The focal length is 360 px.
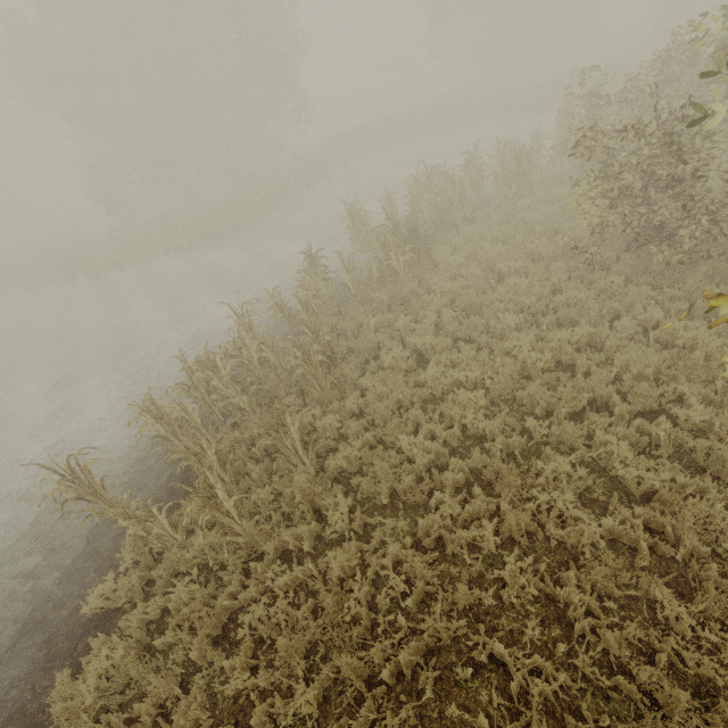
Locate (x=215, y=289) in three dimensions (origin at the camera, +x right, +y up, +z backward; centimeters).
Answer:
(-631, 317, -1548)

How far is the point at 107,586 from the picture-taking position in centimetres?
545

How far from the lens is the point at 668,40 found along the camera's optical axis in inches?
950

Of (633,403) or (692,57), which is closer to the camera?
(633,403)

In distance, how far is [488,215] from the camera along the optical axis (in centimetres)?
1245

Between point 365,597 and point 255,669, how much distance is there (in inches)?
62.6

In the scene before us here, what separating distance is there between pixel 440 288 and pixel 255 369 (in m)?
5.24

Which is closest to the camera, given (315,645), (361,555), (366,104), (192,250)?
(315,645)

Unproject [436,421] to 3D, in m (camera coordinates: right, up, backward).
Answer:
(1.30, -1.03, -6.54)

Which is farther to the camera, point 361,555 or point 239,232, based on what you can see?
point 239,232

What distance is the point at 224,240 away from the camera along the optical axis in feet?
68.6

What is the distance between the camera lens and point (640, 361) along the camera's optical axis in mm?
6133

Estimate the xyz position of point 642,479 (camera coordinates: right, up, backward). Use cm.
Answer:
(377, -157, -494)

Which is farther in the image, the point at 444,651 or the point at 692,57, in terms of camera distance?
the point at 692,57

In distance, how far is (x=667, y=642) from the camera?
12.1ft

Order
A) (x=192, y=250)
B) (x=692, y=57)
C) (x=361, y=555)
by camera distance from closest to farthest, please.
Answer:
(x=361, y=555)
(x=692, y=57)
(x=192, y=250)

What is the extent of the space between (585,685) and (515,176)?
14153 millimetres

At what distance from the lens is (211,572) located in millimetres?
5719

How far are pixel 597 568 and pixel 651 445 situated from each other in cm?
238

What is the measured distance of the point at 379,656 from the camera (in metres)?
4.00

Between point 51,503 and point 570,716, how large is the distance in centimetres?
1004

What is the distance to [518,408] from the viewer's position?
6.46 meters

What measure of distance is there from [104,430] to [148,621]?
608 centimetres
